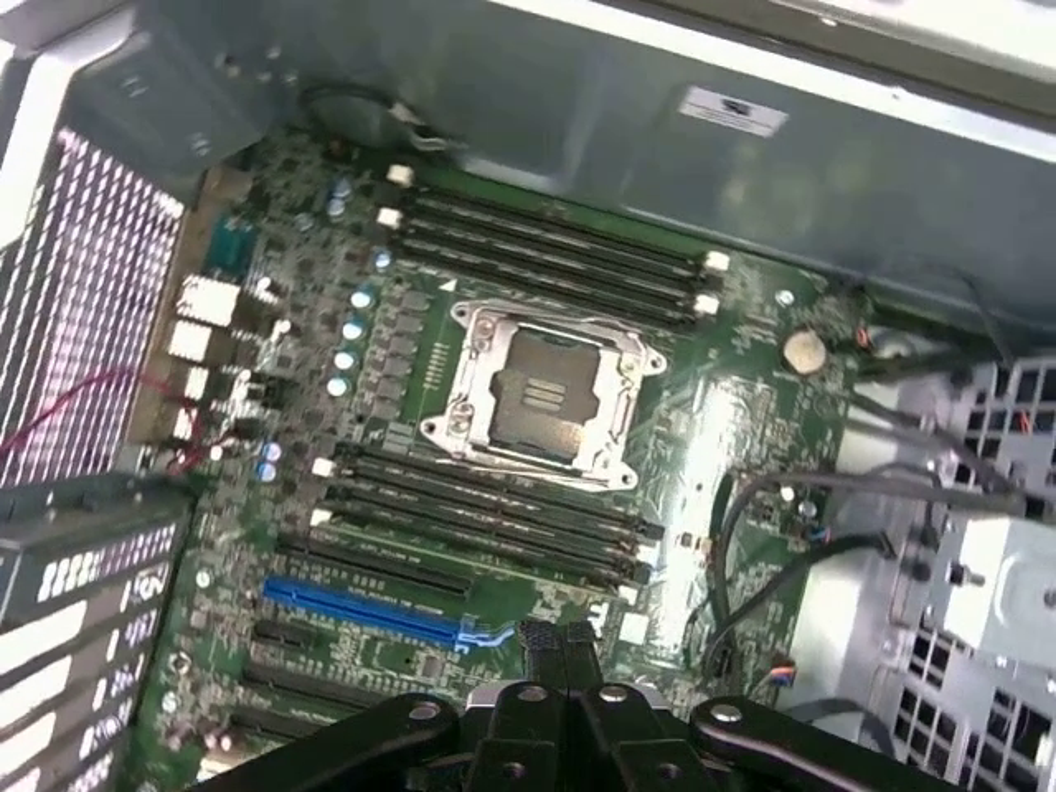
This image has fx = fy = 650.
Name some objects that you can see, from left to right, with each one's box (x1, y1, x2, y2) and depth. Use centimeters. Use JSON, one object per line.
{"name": "green motherboard", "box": [124, 132, 870, 792], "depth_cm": 29.6}
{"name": "black RAM slot", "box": [229, 705, 323, 741], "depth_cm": 28.9}
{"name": "black RAM slot", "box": [241, 660, 384, 711], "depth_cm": 29.5}
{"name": "black RAM slot", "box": [252, 619, 317, 648], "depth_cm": 29.0}
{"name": "blue PCIe slot", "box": [262, 578, 513, 650], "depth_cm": 28.8}
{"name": "black RAM slot", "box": [277, 533, 472, 599], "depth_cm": 29.2}
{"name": "black cable", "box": [297, 81, 452, 152], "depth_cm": 28.1}
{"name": "black RAM slot", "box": [327, 478, 635, 573], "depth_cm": 30.0}
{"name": "black RAM slot", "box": [335, 442, 665, 540], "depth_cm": 29.9}
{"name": "black RAM slot", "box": [394, 238, 695, 328], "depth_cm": 30.2}
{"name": "black RAM slot", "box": [401, 211, 701, 304], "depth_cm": 30.4}
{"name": "black RAM slot", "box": [411, 185, 698, 277], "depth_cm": 30.5}
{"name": "silver CPU socket", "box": [419, 300, 667, 492], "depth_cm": 30.2}
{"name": "black cable", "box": [701, 533, 894, 678], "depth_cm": 29.0}
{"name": "black cable", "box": [708, 470, 1021, 625], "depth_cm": 29.6}
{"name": "black cable", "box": [784, 698, 896, 759], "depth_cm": 31.5}
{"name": "black cable", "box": [850, 393, 1015, 492], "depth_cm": 29.5}

